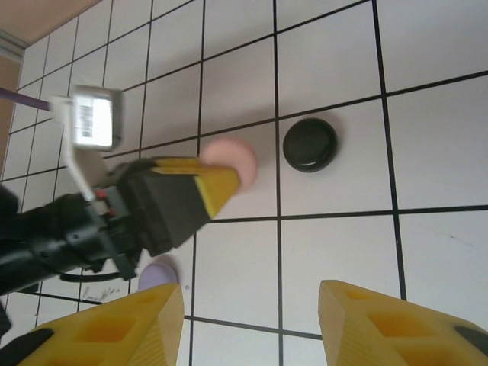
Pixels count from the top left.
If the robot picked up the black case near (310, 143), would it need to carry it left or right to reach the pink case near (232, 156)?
left
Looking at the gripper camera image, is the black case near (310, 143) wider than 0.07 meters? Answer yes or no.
no
